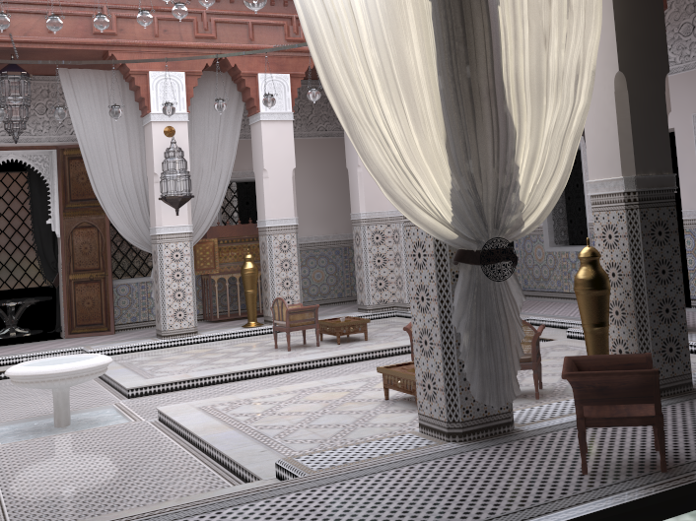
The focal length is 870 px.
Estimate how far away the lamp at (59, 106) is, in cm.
514.9
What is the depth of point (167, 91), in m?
5.270
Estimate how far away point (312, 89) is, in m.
5.110
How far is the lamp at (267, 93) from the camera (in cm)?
527.4
